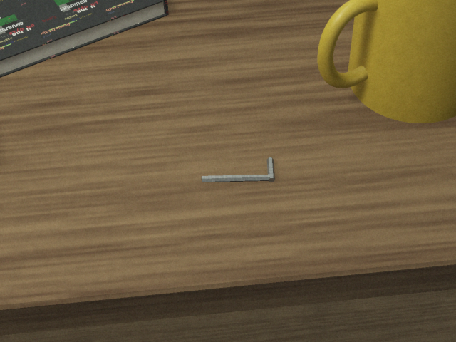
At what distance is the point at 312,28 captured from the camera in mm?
614

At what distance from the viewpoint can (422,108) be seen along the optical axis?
53.7 cm

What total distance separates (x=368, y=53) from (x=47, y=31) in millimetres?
228

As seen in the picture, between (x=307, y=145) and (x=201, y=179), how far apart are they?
7.4cm

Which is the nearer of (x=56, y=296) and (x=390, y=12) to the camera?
(x=56, y=296)

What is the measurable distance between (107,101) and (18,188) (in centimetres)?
9.0

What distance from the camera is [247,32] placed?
2.009 ft

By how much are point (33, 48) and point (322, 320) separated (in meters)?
0.811

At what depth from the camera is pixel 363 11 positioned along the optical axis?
496mm

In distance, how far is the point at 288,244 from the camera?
1.584 ft

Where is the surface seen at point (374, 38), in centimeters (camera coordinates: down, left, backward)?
(-8.2, -9.1, -51.7)

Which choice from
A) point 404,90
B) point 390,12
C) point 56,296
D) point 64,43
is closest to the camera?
point 56,296

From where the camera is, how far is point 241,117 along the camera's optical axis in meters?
0.553

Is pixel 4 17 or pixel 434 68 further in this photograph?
pixel 4 17

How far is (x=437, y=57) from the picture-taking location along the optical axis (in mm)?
505

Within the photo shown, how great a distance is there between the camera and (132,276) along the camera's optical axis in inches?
18.51

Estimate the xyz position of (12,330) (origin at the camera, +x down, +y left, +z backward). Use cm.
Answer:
(9.1, 12.3, -47.6)
